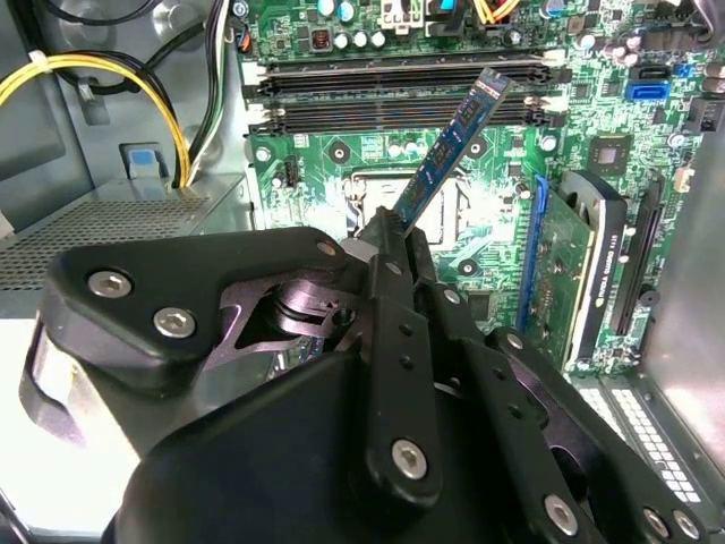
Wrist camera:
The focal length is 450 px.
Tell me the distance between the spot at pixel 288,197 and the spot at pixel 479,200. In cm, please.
The distance is about 11.3 centimeters.
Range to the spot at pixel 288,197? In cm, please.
26.8 centimeters or so.
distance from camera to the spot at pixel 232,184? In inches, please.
I'd say 10.0 inches.
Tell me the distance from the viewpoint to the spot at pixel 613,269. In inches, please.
The spot at pixel 613,269 sits about 7.8 inches away.
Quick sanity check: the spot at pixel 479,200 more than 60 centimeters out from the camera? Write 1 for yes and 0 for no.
0
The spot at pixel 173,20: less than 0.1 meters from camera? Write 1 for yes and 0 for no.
0
